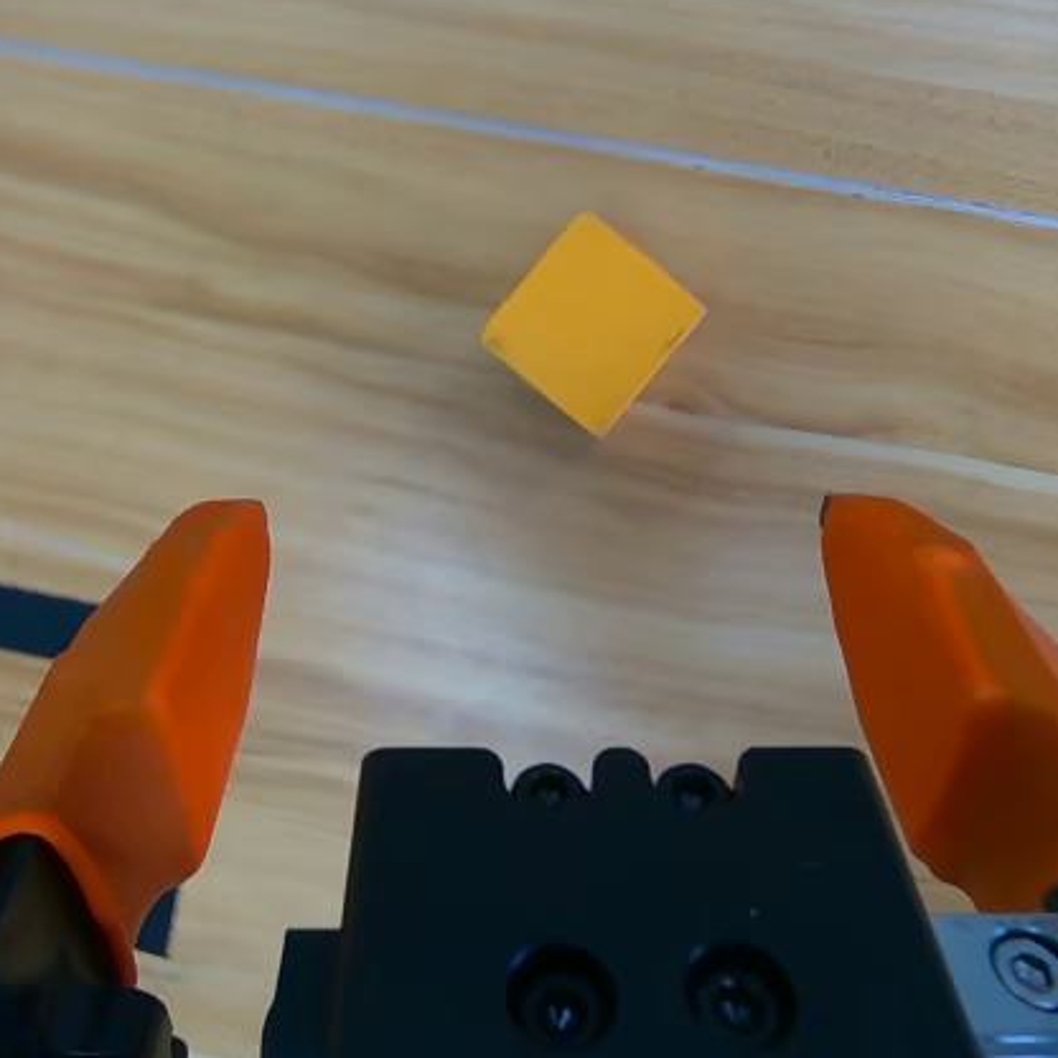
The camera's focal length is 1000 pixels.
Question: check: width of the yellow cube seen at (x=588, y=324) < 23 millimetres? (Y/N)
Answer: N

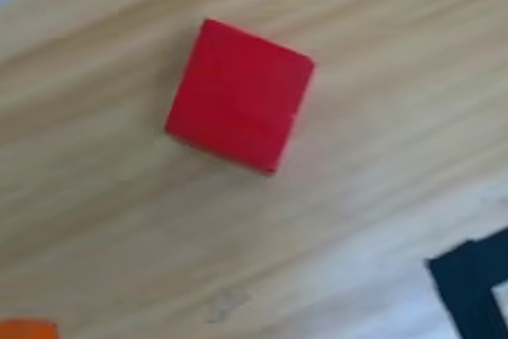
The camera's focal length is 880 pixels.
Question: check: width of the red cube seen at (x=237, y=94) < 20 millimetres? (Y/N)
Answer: N

